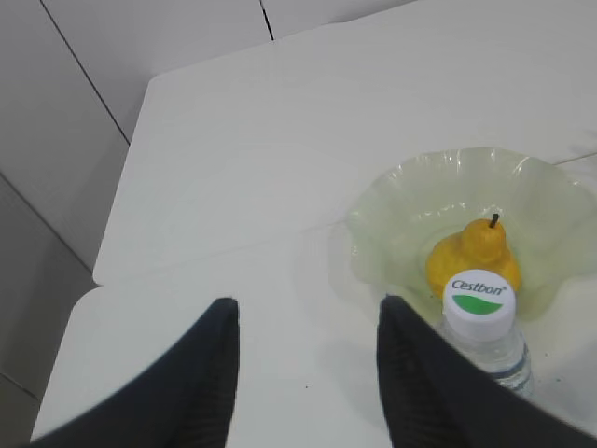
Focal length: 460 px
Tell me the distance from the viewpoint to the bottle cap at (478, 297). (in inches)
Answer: about 8.5 in
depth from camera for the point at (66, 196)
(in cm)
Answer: about 118.8 cm
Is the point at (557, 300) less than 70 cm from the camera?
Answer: yep
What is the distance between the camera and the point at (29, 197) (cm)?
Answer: about 117.6 cm
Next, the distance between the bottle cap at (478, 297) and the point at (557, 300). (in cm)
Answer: about 23.0 cm
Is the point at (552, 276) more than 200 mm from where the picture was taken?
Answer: yep
